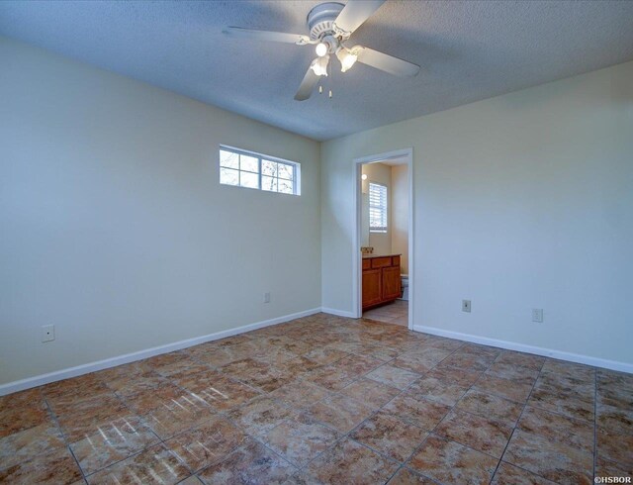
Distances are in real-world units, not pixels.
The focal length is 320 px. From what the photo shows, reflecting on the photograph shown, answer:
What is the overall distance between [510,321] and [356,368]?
1.69 metres

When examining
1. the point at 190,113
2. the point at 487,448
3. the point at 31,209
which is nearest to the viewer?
the point at 487,448

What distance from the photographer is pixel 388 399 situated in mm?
2182

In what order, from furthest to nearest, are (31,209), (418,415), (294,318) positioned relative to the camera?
(294,318) → (31,209) → (418,415)

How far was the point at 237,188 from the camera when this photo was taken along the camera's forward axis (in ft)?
12.2

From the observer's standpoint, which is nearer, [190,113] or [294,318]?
[190,113]

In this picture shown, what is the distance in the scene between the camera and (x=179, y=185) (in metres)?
3.20

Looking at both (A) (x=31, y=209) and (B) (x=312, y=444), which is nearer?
(B) (x=312, y=444)

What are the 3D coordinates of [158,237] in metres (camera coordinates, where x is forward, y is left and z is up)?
(3.05, 1.52, 0.05)

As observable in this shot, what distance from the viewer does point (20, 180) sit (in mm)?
2316

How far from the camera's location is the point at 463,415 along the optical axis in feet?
6.48

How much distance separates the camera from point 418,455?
5.28 ft

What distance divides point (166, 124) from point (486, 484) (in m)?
3.58

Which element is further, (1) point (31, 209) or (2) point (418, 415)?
(1) point (31, 209)

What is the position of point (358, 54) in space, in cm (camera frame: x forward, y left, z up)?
(200, -27, 119)

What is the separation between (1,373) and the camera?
2.25 m

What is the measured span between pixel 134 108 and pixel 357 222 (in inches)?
113

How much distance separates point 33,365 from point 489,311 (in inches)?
159

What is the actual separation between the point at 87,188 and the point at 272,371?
7.11ft

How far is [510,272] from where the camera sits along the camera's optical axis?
124 inches

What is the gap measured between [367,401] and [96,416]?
174 cm

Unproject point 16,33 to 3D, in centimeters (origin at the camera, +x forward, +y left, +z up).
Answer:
(222, 211, 147)

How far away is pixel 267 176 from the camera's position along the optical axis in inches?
162
